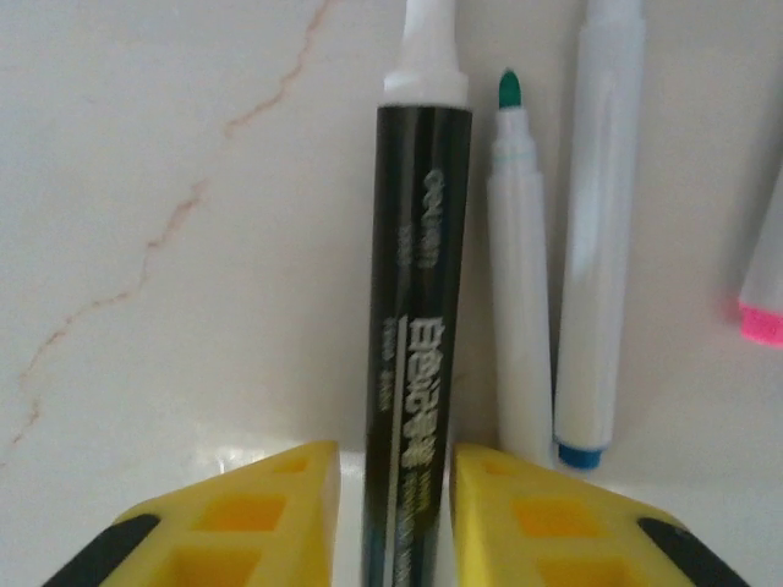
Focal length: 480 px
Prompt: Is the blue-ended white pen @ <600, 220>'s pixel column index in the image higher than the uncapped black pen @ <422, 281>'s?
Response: Yes.

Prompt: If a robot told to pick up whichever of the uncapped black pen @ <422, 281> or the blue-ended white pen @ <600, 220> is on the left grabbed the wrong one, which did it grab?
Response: The blue-ended white pen.

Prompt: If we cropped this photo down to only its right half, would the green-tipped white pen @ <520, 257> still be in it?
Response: Yes.

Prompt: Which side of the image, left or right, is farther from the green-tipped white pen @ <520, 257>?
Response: Left.

